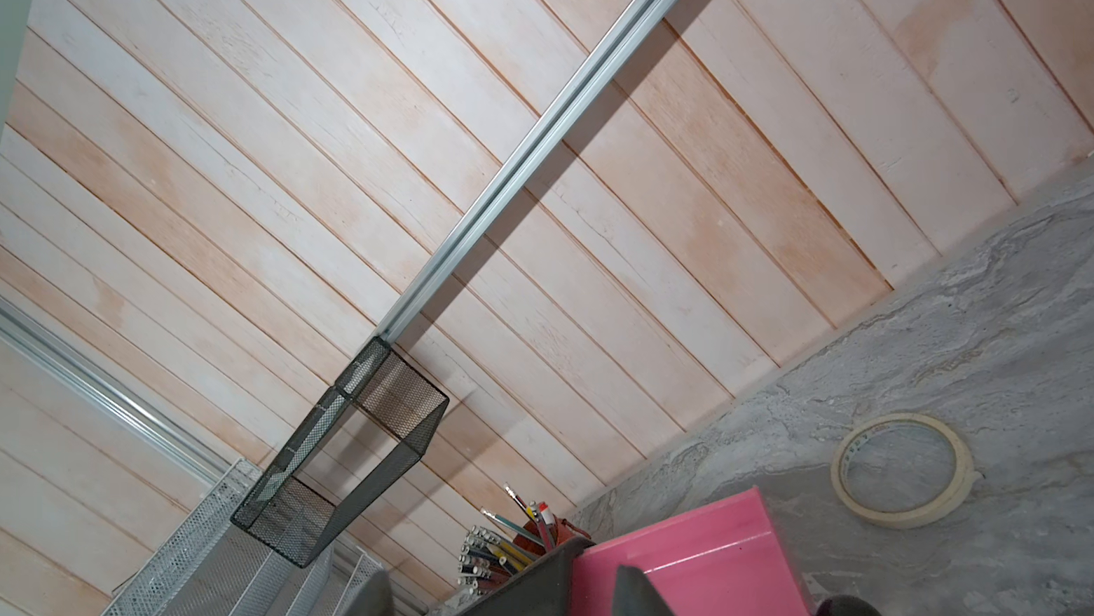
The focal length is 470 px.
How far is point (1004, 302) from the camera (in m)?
0.396
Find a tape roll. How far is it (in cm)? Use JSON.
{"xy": [926, 513], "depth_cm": 33.7}
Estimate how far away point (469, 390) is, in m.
0.708
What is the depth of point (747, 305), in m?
0.557
